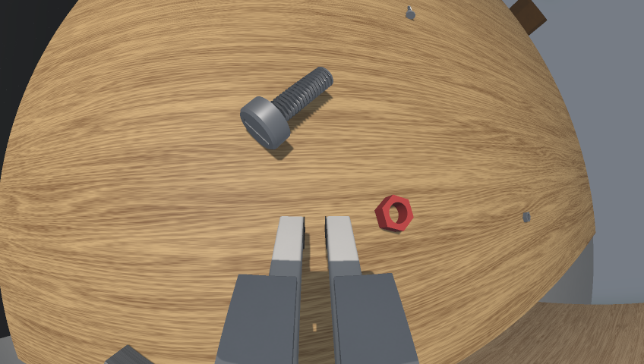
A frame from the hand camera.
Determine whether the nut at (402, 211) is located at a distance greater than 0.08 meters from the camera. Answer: Yes.
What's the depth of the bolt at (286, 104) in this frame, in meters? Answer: 0.157 meters.
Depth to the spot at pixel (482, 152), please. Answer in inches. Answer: 9.2 inches.
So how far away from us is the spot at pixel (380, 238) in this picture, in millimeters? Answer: 179 millimeters.
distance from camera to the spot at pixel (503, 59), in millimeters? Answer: 332 millimeters.
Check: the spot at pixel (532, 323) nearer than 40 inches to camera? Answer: Yes.
